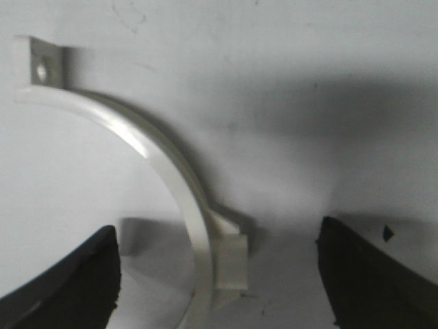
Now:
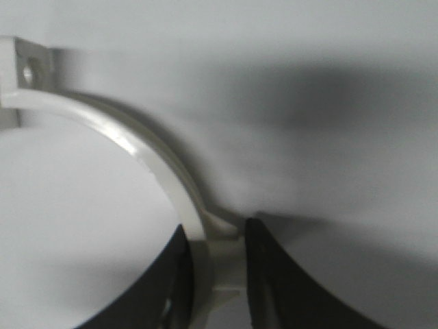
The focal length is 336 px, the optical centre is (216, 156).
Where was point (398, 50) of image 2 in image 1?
out of view
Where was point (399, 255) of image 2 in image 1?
out of view
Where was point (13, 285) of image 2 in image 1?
out of view
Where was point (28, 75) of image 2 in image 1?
moved
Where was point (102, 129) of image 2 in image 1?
moved
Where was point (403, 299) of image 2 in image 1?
out of view
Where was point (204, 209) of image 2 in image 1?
moved
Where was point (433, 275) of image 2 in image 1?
out of view
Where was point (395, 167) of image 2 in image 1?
out of view
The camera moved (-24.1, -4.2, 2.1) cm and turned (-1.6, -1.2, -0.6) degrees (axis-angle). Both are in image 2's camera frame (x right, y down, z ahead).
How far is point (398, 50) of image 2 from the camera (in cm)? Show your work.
Same point in image 1: out of view, so can't triangulate
Depth by eye ≈ 11.0 cm
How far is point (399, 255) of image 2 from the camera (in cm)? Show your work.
Same point in image 1: out of view, so can't triangulate
Depth by eye ≈ 11.9 cm
